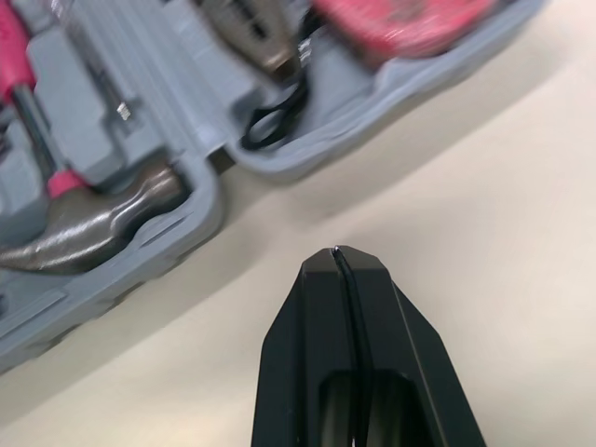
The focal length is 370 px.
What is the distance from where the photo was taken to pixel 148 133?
4.84 inches

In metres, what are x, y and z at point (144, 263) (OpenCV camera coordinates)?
(-0.047, 0.011, 0.110)

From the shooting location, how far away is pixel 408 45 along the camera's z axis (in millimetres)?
111

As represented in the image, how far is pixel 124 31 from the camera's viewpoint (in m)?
0.129

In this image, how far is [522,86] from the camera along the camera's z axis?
0.398ft

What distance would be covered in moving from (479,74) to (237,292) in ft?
0.359

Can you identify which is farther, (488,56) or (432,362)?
(488,56)

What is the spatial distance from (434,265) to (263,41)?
3.61 inches

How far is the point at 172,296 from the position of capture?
12.0 cm

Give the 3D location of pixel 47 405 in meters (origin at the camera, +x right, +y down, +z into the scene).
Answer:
(-0.082, 0.058, 0.118)

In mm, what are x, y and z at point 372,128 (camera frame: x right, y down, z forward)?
(23, -30, 114)

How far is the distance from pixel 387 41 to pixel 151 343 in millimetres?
121

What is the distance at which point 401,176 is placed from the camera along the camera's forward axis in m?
0.120

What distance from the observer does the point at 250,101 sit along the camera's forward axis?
0.120 meters

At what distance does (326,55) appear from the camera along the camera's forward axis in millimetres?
123

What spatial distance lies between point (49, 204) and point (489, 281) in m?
0.142

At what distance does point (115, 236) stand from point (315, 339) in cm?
8.2

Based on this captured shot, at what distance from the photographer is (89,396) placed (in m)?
0.117

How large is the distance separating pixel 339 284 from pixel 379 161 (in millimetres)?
62

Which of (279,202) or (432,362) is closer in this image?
(432,362)
